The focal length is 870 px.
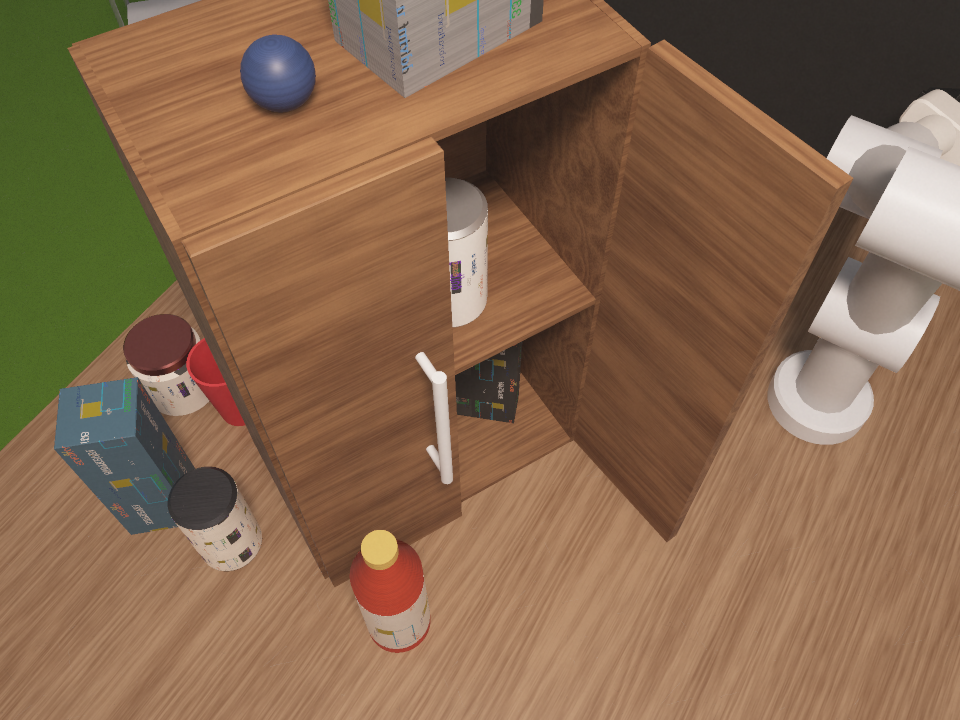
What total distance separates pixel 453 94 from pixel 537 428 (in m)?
0.538

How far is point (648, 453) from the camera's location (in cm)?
85.2

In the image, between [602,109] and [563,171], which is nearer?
[602,109]

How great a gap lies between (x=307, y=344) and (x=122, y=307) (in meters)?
1.508

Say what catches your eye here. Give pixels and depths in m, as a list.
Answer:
- box (121,450): 0.790 m
- can (215,518): 0.817 m

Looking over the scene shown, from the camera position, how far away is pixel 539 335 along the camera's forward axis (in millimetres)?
932

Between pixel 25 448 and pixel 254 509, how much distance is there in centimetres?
28.4

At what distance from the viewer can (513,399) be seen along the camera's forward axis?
3.139ft

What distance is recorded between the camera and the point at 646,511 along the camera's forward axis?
0.929 m

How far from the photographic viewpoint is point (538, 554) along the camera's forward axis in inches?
36.36

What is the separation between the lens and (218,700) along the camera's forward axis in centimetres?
84.3

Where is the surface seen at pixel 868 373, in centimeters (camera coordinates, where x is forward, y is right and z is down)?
(91.2, 40.9, 1.4)

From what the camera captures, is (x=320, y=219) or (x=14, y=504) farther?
(x=14, y=504)

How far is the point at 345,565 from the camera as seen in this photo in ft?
2.865

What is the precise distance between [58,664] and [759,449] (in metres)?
0.777

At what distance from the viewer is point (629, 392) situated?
2.684 feet

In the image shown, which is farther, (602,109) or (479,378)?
(479,378)

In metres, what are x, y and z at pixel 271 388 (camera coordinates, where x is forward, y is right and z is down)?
(0.582, -0.140, 0.019)
